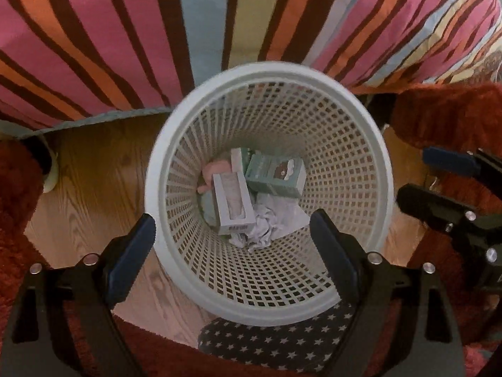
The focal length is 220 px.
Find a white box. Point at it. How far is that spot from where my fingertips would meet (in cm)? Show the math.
Where the fingertips would meet: at (231, 217), depth ~ 13.1 cm
White box: at (239, 192), depth ~ 28.8 cm
Forward = object depth - fingertip depth = 28.8 - 13.1 = 15.7 cm
Right of the fingertips ~ 1.0 cm
Down from the fingertips ~ 0.8 cm
Straight-line distance = sqrt(forward**2 + right**2 + down**2) = sqrt(15.7**2 + 1.0**2 + 0.8**2) = 15.8 cm
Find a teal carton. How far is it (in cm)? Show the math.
Position in the image: (282, 176)
Opposite edges: (246, 171), (305, 179)
Apparent size = sqrt((305 - 246)**2 + (179 - 171)**2) = 60 px
Real size ~ 9.0 cm
Depth = focal length * real size / apparent size = 220 * 9.0 / 60 = 33.0 cm
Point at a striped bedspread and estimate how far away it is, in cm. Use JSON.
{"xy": [76, 27], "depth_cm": 9.4}
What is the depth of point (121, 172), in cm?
36.7
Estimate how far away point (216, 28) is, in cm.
14.4
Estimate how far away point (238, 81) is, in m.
0.184
